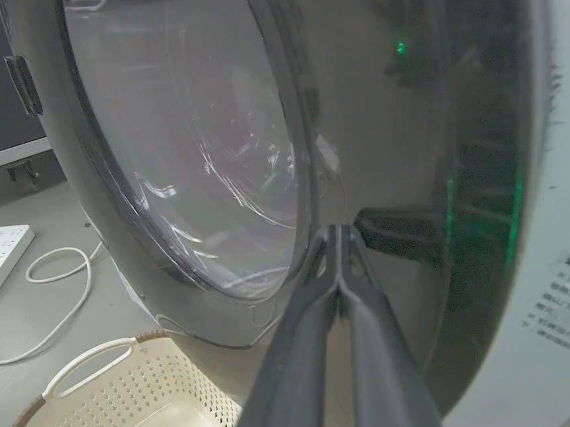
The distance between the lens and pixel (x=39, y=406) is 41.1cm.
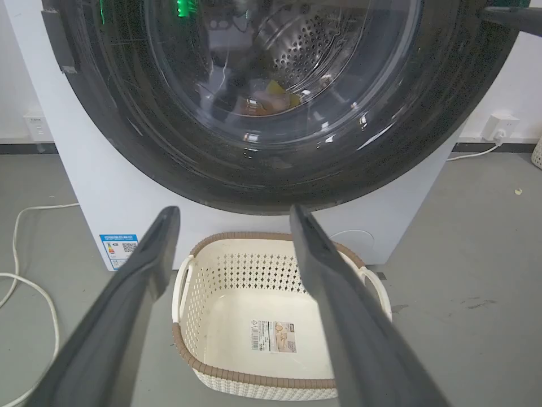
The distance between the lens and the white washing machine @ (x=93, y=187) is 41.1cm.
